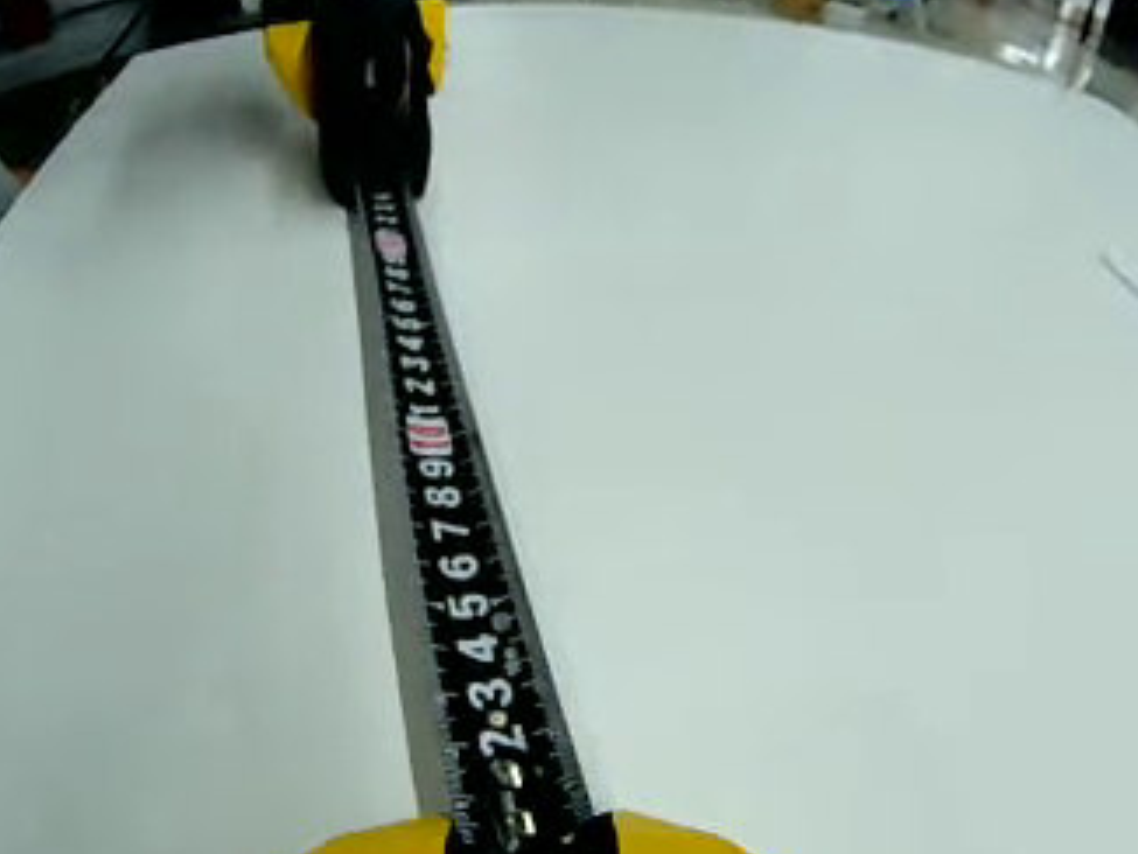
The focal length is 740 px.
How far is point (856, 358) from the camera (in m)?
0.222
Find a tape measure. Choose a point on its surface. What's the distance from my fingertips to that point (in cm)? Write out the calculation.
Where the fingertips would meet: pixel (552, 784), depth ≈ 12.5 cm
Tape measure: pixel (516, 799), depth ≈ 11.5 cm
Ahead = object depth - fingertip depth = 11.5 - 12.5 = -1.0 cm
Right of the fingertips ≈ -0.6 cm
Down from the fingertips ≈ -0.2 cm
Straight-line distance = sqrt(ahead^2 + right^2 + down^2) = sqrt((-1.0)^2 + (-0.6)^2 + (-0.2)^2) = 1.2 cm
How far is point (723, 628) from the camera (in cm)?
15.6
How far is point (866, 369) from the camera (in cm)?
21.9
